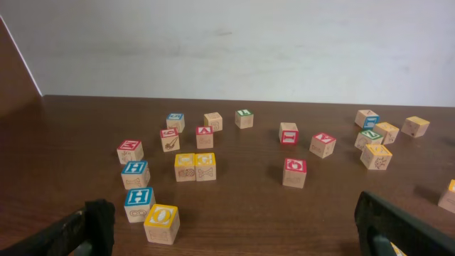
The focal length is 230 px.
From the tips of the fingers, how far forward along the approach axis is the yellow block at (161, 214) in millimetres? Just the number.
121
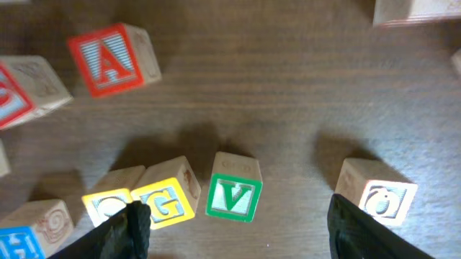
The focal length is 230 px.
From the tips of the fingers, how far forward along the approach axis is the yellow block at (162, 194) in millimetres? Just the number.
40
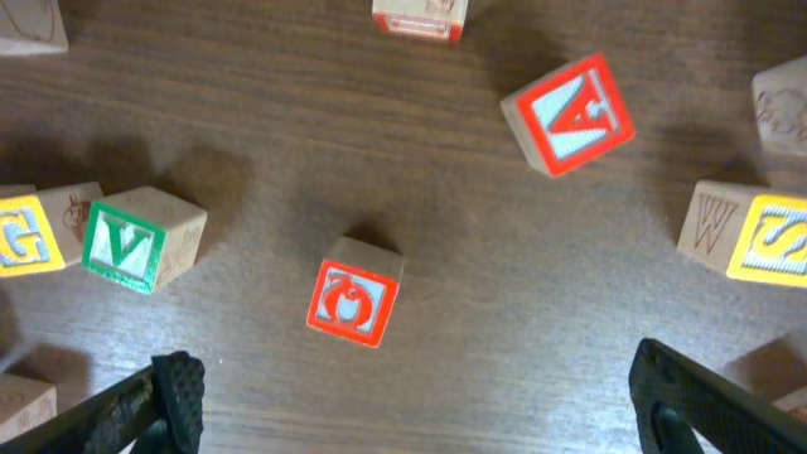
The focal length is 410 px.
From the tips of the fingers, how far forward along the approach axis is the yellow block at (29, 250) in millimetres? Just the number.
71
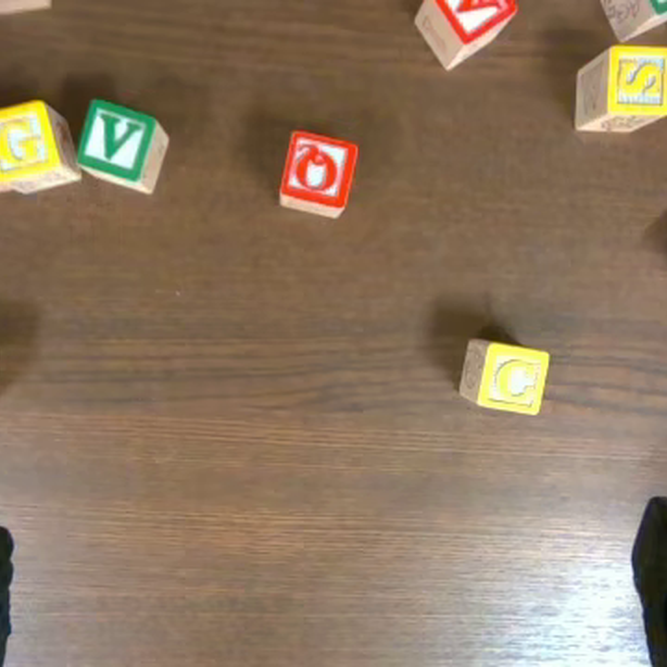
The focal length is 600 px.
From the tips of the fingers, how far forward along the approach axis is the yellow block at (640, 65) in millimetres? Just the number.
242
